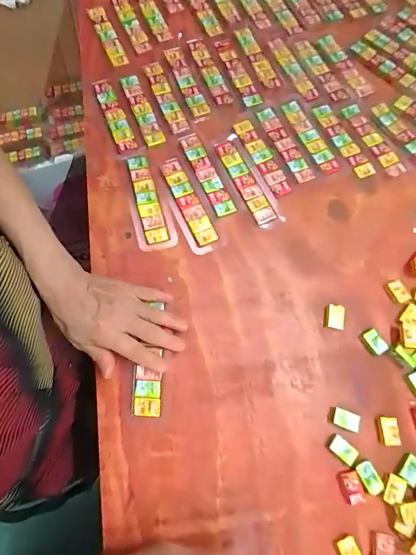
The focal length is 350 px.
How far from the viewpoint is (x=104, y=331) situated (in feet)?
1.12

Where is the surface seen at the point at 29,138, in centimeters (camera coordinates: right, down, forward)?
(-40.2, -31.4, 71.8)

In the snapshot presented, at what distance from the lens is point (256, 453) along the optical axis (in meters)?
0.37

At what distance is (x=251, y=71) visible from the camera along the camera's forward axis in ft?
1.63

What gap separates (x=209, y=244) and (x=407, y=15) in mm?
501

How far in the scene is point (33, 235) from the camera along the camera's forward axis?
347 millimetres

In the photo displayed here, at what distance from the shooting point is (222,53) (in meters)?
0.49

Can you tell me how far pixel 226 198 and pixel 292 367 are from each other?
20.7 cm

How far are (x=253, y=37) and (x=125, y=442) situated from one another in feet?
1.84

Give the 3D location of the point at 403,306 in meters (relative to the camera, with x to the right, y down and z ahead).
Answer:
(0.216, 0.029, 0.439)

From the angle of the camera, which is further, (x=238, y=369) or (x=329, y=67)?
(x=329, y=67)

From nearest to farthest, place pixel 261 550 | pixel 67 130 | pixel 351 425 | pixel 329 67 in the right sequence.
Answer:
1. pixel 261 550
2. pixel 351 425
3. pixel 329 67
4. pixel 67 130

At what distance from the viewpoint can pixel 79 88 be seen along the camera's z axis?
74.5 centimetres

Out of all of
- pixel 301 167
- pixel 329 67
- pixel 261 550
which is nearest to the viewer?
pixel 261 550

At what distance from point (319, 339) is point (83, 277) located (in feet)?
0.87

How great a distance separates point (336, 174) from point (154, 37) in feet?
1.08

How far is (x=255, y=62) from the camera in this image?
497mm

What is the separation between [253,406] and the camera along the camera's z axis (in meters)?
0.39

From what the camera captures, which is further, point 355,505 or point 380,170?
point 380,170

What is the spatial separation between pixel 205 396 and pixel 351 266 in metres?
0.23

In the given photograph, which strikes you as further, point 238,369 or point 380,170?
point 380,170

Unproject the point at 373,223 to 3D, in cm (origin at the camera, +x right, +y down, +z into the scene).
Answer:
(20.0, -7.1, 46.6)

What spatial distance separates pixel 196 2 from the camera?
1.700 feet
